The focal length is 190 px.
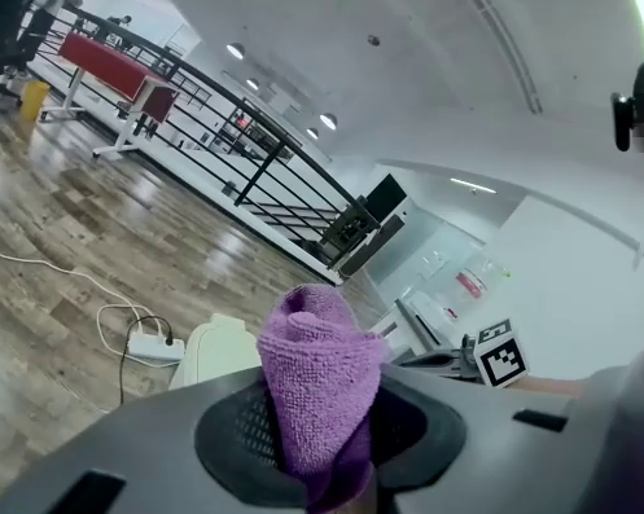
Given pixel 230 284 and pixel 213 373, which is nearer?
pixel 213 373

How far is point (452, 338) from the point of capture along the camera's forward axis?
3.677 ft

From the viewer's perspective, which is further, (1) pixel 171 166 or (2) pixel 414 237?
(2) pixel 414 237

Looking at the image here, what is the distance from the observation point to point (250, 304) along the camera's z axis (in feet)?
4.091

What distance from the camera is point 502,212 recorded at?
2724 millimetres

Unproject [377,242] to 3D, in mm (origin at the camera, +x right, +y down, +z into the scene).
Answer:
(742, -194, 2560)

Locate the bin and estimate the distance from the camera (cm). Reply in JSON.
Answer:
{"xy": [214, 348], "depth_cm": 42.8}

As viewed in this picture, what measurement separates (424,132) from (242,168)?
2995 mm

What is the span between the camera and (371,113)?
3.713 metres

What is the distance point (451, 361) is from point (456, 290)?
3.446 ft

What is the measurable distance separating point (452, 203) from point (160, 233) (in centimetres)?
487.0

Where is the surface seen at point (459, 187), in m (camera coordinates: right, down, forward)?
(2.901, -1.511, 3.559)

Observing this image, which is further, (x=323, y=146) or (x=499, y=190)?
(x=323, y=146)

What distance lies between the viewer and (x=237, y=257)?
5.119 feet

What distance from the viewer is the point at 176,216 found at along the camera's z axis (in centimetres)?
131.8

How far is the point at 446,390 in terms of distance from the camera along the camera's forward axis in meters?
0.061

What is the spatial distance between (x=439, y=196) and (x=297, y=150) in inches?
147.53

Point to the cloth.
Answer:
[314, 374]

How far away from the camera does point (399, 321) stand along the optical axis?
2.532 feet
